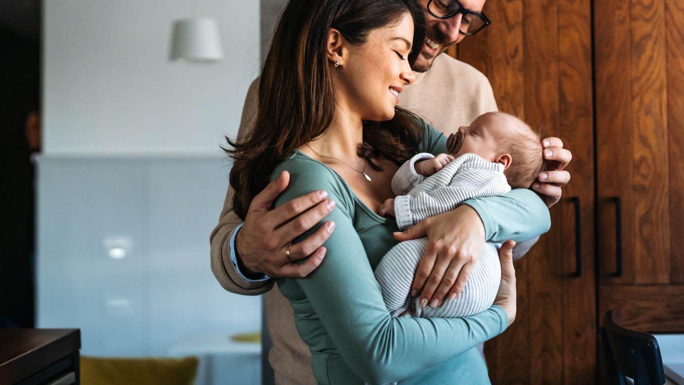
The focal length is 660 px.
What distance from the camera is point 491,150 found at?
133 centimetres

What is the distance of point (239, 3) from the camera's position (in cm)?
545

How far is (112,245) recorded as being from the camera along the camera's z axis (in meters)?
5.37

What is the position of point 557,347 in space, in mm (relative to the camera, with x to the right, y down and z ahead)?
(656, 471, 2002)

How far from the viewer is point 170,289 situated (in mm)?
5345

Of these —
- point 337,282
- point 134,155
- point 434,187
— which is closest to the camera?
point 337,282

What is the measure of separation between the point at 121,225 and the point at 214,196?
764 millimetres

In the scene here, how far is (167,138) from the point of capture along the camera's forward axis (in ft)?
17.8

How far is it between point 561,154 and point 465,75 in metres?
0.44

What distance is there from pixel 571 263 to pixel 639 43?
702mm

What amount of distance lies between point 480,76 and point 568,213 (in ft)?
1.79

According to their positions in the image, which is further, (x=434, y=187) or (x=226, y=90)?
(x=226, y=90)

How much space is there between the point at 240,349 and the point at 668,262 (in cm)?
327

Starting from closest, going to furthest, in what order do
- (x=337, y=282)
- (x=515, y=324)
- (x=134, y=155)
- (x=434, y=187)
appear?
(x=337, y=282) → (x=434, y=187) → (x=515, y=324) → (x=134, y=155)

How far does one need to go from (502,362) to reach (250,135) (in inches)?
46.1

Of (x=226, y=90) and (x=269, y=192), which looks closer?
(x=269, y=192)

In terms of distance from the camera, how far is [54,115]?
5450 mm

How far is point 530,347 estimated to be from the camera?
2003mm

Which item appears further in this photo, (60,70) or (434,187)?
(60,70)

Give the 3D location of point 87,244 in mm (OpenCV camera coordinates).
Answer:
(-2001, 402, 5369)

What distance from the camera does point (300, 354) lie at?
166cm

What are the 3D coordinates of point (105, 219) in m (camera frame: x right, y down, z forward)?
(-1.86, 0.21, 5.37)

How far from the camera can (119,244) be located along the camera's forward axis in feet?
17.6
